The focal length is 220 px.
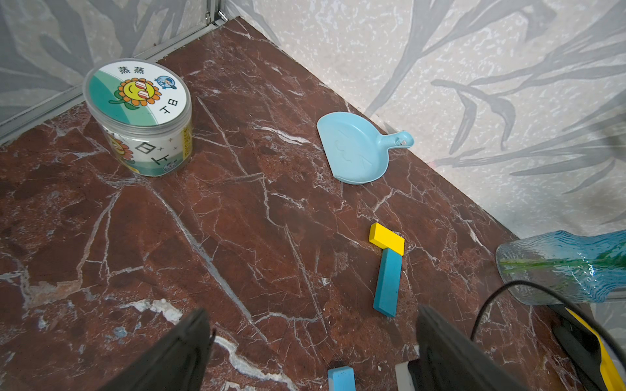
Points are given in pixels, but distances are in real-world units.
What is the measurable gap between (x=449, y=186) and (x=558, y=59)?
0.265 meters

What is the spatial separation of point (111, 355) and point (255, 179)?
22.2 cm

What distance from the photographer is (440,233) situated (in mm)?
449

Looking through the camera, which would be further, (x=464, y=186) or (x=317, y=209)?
(x=464, y=186)

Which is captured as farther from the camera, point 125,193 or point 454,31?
point 454,31

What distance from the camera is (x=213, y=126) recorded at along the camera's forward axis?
1.074 feet

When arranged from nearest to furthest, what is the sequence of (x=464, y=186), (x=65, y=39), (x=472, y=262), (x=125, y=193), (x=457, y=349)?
(x=457, y=349), (x=125, y=193), (x=65, y=39), (x=472, y=262), (x=464, y=186)

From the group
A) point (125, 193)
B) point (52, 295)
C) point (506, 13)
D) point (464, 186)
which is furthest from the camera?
point (464, 186)

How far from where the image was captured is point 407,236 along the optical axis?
0.405 m

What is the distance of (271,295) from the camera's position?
268mm

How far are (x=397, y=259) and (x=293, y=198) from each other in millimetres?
192

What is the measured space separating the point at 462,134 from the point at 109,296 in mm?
623

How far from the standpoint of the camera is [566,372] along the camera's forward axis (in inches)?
17.38

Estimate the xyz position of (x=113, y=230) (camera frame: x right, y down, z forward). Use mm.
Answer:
(-206, 36, 229)

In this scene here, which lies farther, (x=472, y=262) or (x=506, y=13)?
(x=472, y=262)

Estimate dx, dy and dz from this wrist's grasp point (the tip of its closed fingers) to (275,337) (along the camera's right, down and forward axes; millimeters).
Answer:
(-41, 103, 156)

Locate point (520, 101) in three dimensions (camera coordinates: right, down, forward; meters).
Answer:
(0.384, -0.159, 0.403)

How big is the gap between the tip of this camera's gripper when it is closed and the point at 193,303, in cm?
19.4

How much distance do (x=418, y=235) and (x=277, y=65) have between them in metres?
0.419

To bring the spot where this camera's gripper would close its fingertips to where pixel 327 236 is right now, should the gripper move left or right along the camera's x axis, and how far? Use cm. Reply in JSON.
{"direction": "right", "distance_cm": 2.4}

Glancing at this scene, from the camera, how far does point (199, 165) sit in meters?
0.295

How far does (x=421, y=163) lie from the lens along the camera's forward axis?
0.519 metres

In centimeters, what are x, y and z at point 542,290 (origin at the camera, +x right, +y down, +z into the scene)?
(46.4, 18.2, 44.1)

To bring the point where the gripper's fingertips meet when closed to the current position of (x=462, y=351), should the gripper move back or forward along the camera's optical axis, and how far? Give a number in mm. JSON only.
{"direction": "back", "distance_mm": 27}

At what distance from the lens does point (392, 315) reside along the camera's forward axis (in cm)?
31.2

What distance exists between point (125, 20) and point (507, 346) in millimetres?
821

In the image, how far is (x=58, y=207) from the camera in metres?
0.218
